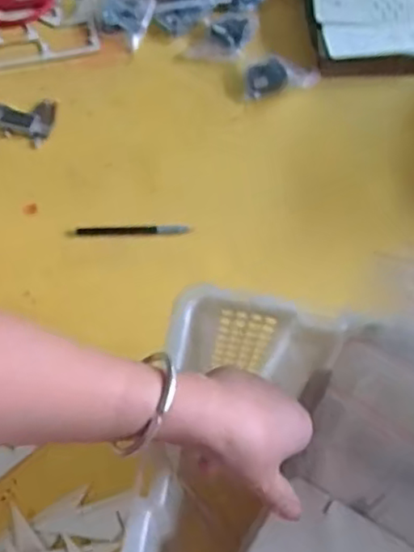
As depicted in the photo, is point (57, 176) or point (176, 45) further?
point (176, 45)

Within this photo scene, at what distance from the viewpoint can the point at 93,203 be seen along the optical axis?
0.73m

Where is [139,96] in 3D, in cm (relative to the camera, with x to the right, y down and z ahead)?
(-8.5, -22.4, 80.6)

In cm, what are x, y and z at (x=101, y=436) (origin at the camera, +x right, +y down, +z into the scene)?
(-6.2, 9.4, 37.2)

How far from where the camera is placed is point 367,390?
0.50 metres

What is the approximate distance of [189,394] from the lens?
40.1cm

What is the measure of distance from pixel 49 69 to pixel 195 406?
589 mm

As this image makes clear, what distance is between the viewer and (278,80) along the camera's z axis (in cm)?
81.2

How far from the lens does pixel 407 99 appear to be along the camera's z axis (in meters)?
0.81

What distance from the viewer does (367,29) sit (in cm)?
81.8

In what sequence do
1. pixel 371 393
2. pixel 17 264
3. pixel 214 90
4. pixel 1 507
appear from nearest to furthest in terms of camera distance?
pixel 371 393, pixel 1 507, pixel 17 264, pixel 214 90

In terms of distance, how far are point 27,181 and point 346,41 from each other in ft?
1.39

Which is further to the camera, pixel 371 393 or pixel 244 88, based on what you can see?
pixel 244 88

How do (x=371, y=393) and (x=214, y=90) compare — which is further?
(x=214, y=90)

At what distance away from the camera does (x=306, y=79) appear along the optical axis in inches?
31.94

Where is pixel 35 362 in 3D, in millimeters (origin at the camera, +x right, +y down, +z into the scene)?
(-92, 47, 343)

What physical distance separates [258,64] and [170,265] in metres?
0.29

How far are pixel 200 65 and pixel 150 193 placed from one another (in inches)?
8.11

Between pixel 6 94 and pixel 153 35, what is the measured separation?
205mm

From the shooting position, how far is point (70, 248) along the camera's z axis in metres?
0.72

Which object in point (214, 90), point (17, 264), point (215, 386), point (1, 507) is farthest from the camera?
point (214, 90)

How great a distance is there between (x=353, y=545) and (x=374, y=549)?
0.052ft

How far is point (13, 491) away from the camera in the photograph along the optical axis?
1.934 ft
